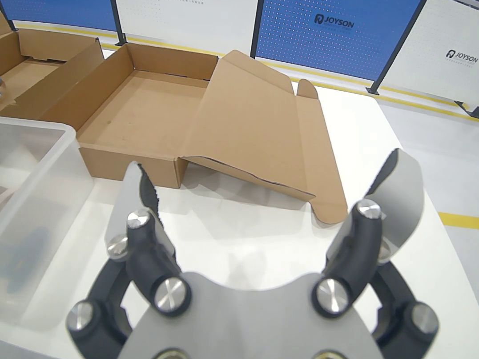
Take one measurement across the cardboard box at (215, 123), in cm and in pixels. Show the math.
Real span ~ 48.0 cm
Edges: (65, 93), (330, 146)
Span in pixels = sqrt((330 - 65)**2 + (146 - 93)**2) = 270 px
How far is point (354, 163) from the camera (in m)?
0.410
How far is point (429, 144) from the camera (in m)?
1.876
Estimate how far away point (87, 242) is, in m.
0.247
